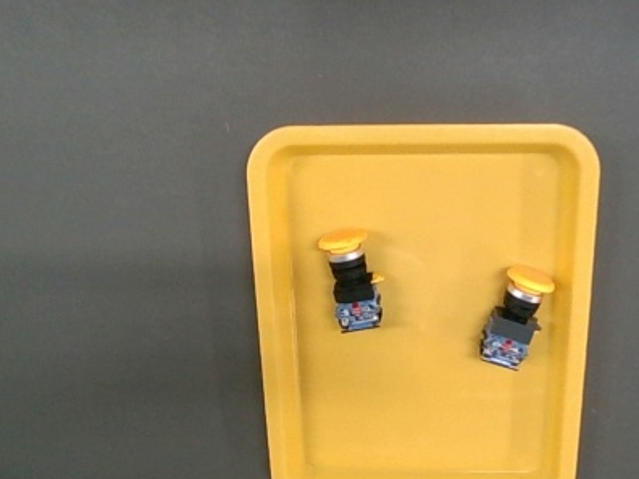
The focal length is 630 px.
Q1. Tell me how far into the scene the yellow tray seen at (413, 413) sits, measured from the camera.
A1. 54.2 cm.

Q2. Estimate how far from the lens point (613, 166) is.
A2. 47.3 cm.

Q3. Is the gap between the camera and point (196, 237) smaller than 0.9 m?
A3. Yes.

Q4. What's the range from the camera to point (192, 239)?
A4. 54.2 cm.

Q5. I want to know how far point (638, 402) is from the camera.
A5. 50.8 cm.

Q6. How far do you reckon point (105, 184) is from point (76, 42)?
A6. 11.2 cm.

